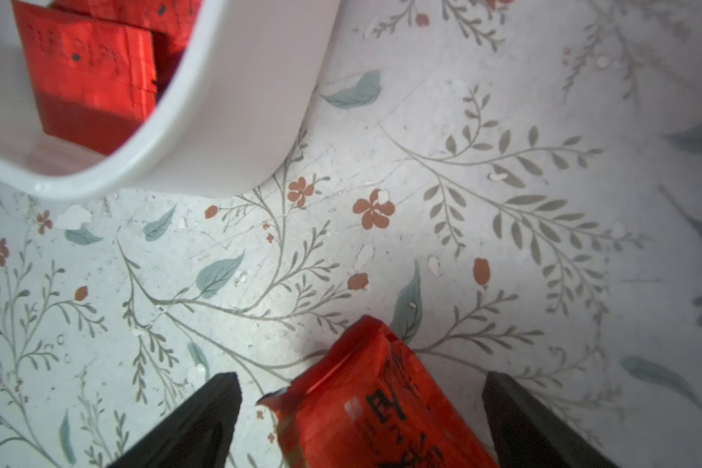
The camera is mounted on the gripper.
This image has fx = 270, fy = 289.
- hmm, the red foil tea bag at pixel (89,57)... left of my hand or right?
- Left.
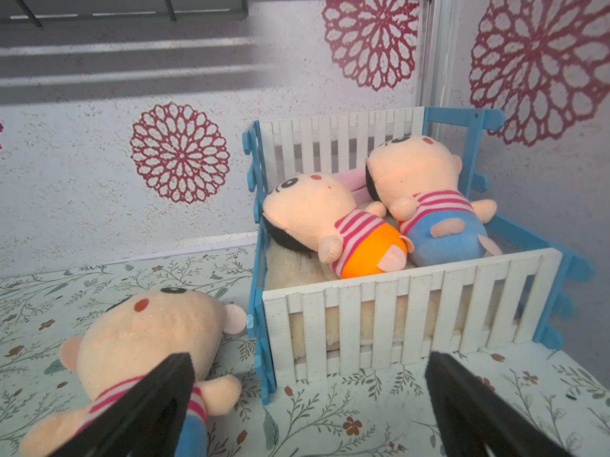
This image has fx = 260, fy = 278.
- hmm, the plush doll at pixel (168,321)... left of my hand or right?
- Left.
